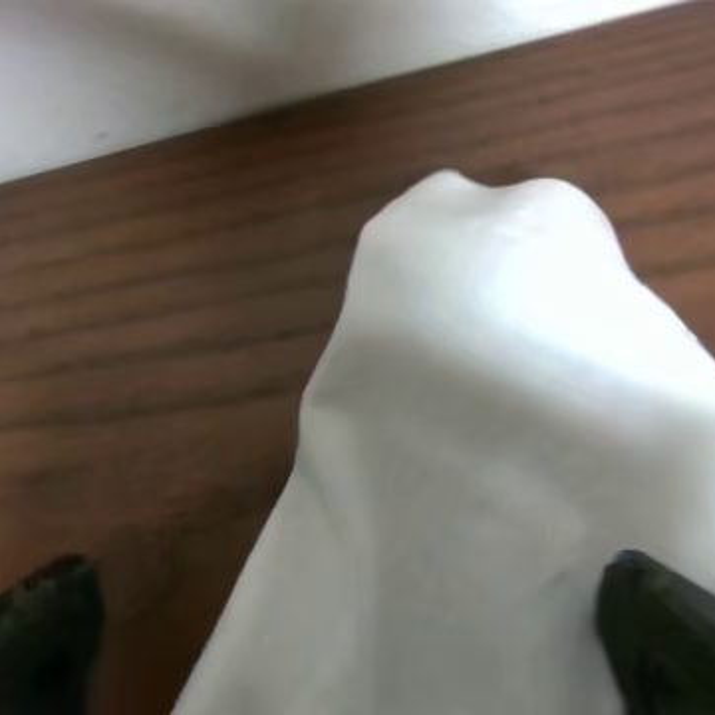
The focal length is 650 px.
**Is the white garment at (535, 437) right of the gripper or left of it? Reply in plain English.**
In this image, the white garment at (535, 437) sits on the gripper's right.

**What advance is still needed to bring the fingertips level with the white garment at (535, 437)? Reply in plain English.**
Looking down the gripper's axis, the fingertips are behind the white garment at (535, 437) by 18 millimetres.

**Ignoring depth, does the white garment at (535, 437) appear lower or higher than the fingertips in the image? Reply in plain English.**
The white garment at (535, 437) is higher in the image.

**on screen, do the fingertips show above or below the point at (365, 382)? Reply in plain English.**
The fingertips appear below the point at (365, 382) in the photo.

